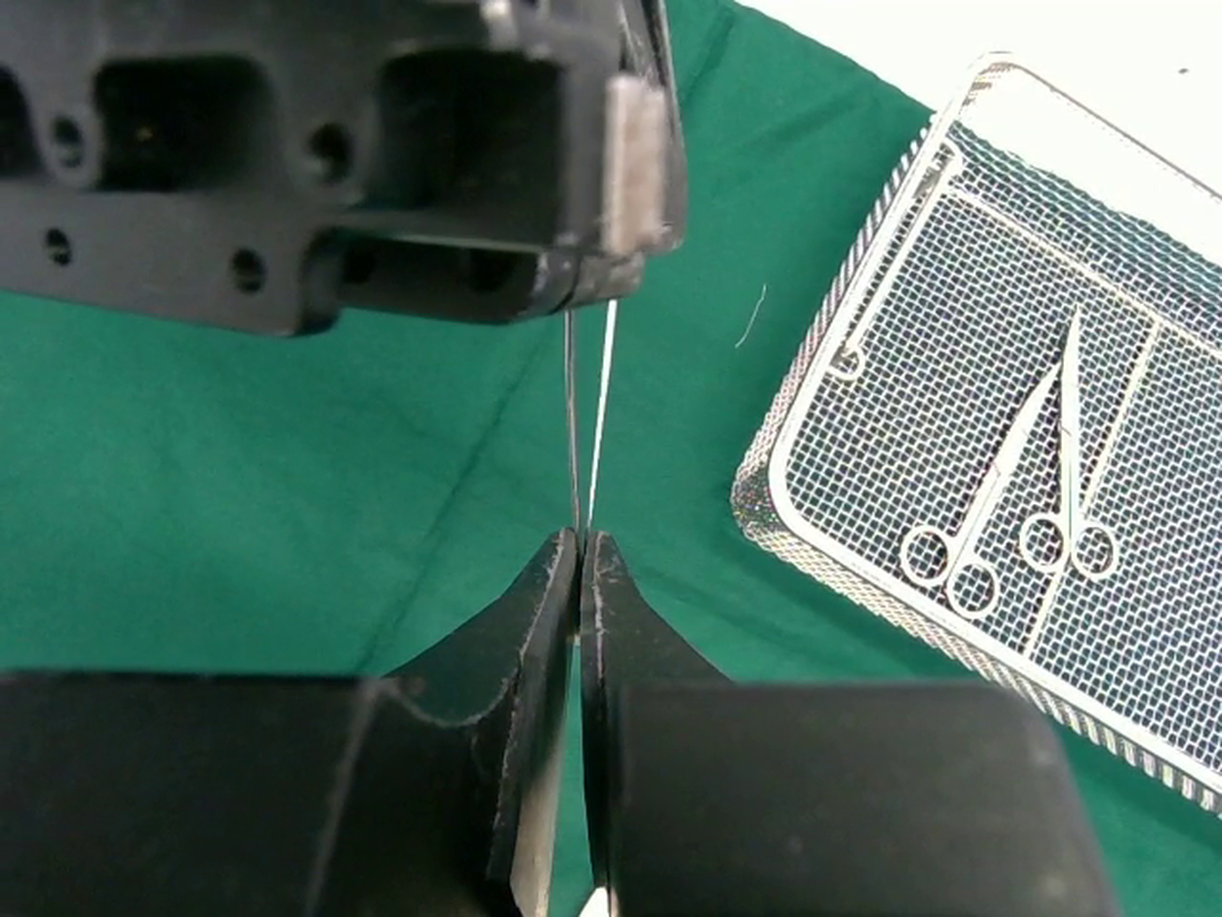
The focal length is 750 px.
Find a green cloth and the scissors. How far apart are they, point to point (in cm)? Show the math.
Green cloth: at (231, 501), depth: about 30.9 cm
Scissors: at (1072, 524), depth: about 35.7 cm
Difference across the image: about 38.0 cm
Depth difference = 35.7 - 30.9 = 4.8 cm
Total distance = sqrt(difference across the image^2 + depth difference^2) = sqrt(38.0^2 + 4.8^2) = 38.3 cm
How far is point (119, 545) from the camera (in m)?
0.299
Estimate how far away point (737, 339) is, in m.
0.358
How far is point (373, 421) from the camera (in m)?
0.324
